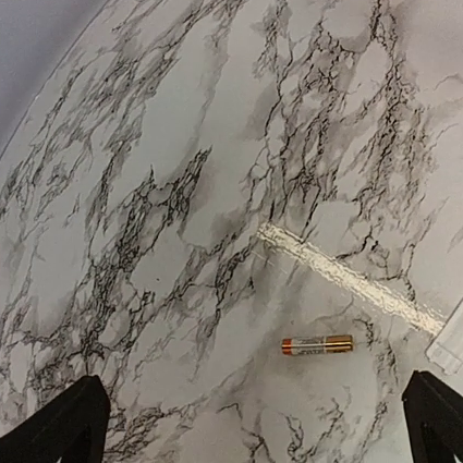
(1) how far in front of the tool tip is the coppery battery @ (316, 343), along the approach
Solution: around 9.9 cm
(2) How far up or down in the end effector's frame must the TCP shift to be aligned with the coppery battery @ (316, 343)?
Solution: down by 7.6 cm
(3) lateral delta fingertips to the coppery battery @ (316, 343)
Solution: right by 3.8 cm
